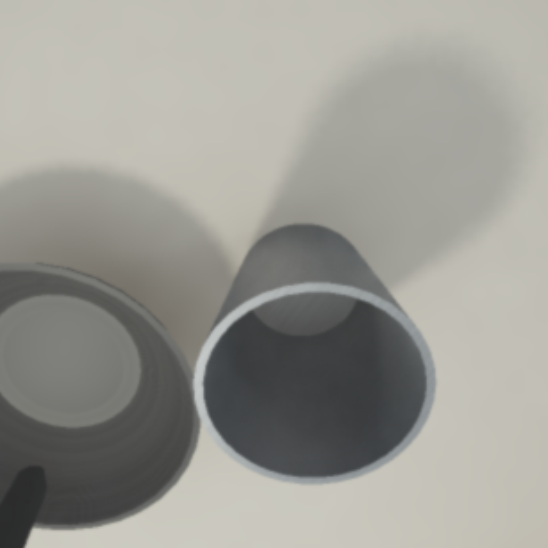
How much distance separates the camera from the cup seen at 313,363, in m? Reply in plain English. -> The cup seen at 313,363 sits about 0.285 metres away.
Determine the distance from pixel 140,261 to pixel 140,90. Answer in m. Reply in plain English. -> The distance is about 0.073 metres.
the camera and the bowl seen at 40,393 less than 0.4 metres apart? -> yes
